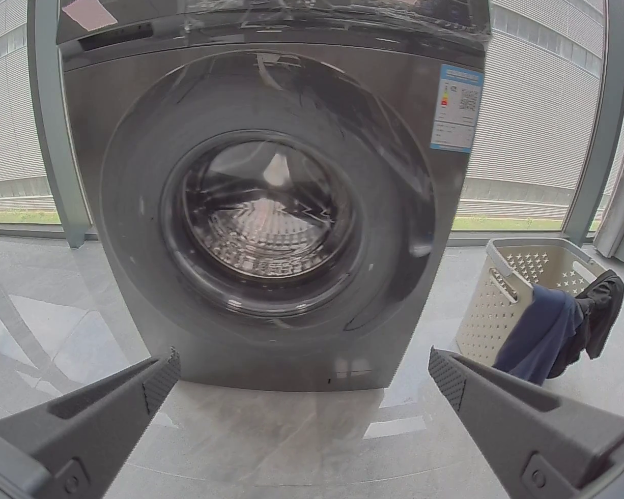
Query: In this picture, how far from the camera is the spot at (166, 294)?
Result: 440 millimeters
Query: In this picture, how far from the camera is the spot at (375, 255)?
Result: 409 millimeters
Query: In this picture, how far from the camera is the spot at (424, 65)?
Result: 257 millimeters
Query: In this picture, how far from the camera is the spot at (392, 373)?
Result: 600 millimeters
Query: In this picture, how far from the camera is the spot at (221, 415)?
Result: 562 millimeters
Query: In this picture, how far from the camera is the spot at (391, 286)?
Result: 442 millimeters
